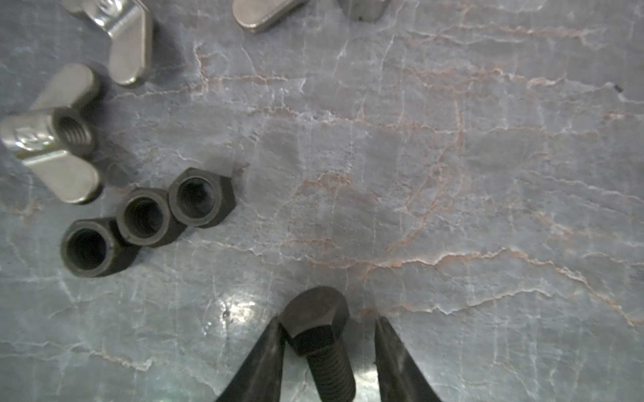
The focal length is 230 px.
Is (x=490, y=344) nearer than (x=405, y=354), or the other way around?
(x=405, y=354)

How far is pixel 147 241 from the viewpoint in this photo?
8.6 cm

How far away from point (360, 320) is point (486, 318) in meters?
0.058

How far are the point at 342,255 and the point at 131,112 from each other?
109 millimetres

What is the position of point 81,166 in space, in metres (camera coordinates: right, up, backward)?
(-0.092, 0.011, -0.083)

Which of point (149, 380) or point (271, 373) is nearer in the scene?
point (271, 373)

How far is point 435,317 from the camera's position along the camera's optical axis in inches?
4.01

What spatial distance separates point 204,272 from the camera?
0.098 metres

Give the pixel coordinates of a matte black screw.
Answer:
(327, 369)

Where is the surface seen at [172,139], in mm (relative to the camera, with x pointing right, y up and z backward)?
(-68, 24, -98)

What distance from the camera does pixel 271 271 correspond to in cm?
9.9

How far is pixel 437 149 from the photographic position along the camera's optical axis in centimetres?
10.2

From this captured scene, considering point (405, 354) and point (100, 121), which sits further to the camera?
point (100, 121)

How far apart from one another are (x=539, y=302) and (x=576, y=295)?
0.72 inches

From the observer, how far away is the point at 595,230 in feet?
0.343

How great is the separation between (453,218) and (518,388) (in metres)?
0.080

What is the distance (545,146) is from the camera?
0.339 feet

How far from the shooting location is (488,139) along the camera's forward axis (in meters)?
0.103
